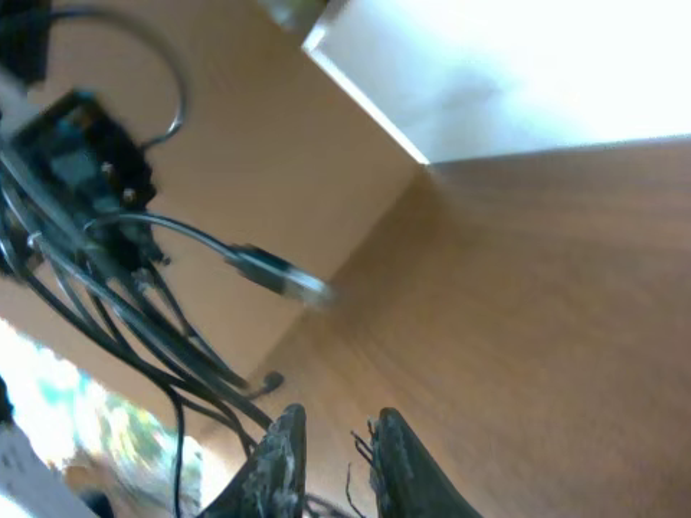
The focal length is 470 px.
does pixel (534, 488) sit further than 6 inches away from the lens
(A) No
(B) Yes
B

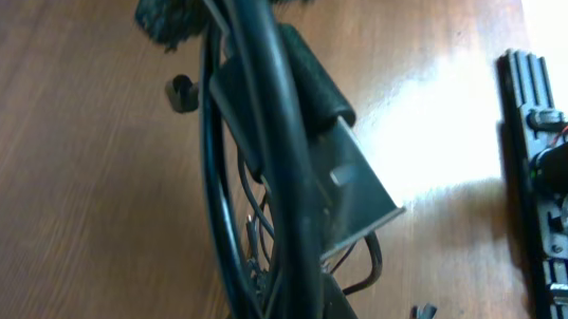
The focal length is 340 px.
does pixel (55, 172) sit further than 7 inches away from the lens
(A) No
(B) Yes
B

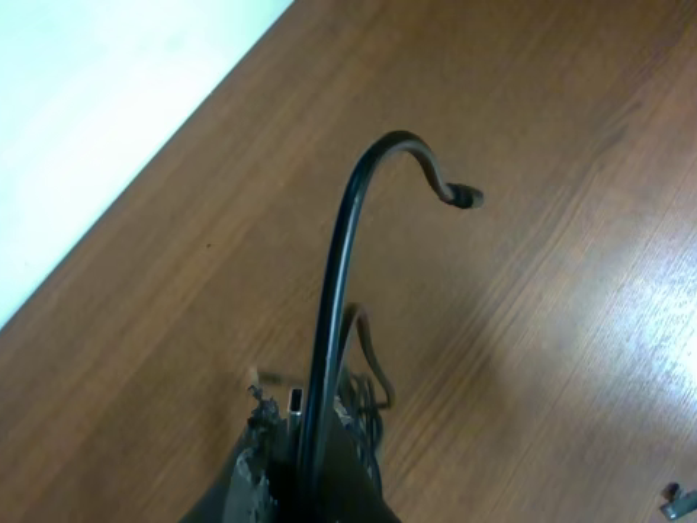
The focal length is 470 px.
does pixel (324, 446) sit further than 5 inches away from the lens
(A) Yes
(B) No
B

